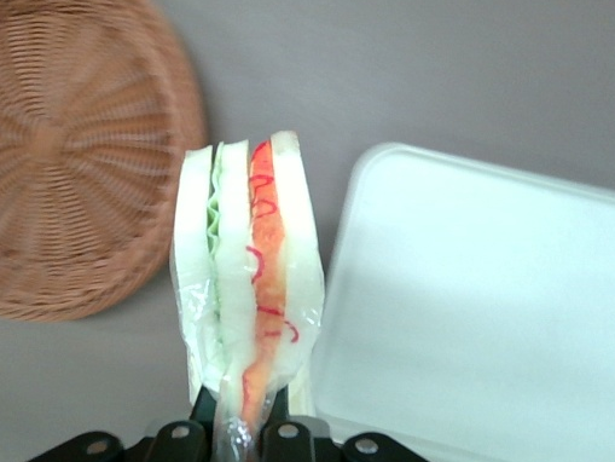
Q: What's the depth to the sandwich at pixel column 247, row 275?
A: 13.7 cm
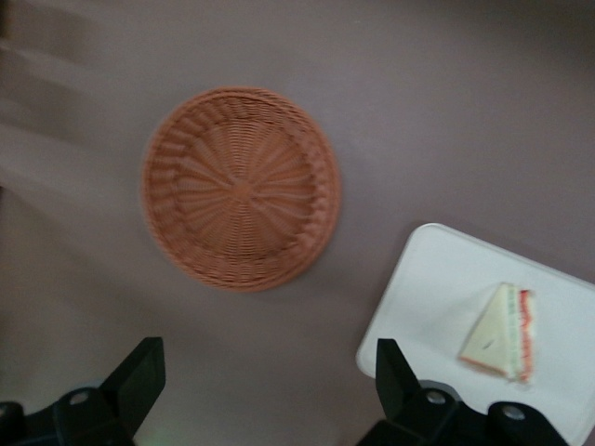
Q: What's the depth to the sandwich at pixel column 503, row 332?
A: 55.5 cm
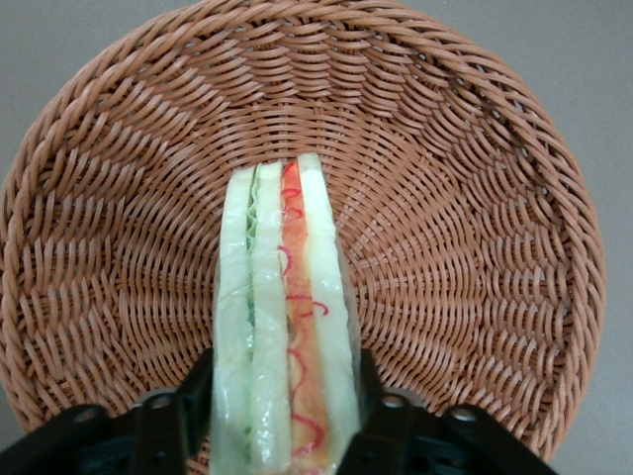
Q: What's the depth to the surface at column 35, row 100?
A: 21.8 cm
